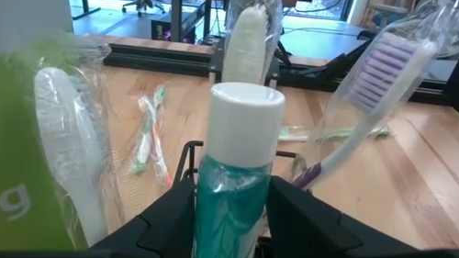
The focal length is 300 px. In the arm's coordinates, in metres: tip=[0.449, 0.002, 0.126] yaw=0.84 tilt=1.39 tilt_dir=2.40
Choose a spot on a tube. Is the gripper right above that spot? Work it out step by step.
Tube: at (230, 189)
Going straight down, the gripper lands at: (233, 188)
Gap right in the image ≈ -0.004 m
Gap up in the image ≈ -0.015 m
Image right, in the arm's axes = (cos(yaw), sin(yaw)) = (cos(0.84), sin(0.84)) = (0.667, 0.745)
Image up, in the arm's axes = (-sin(yaw), cos(yaw)) = (-0.745, 0.667)
Move = gap right * image right + gap up * image up = -0.004 * (0.667, 0.745) + (-0.015) * (-0.745, 0.667) = (0.009, -0.013) m
Target = tip + move = (0.449, 0.002) + (0.009, -0.013) = (0.458, -0.011) m
Length of the move = sqrt(0.009^2 + (-0.013)^2) = 0.016 m
Lined up (within 0.02 m)? 0.016 < 0.02, so yes
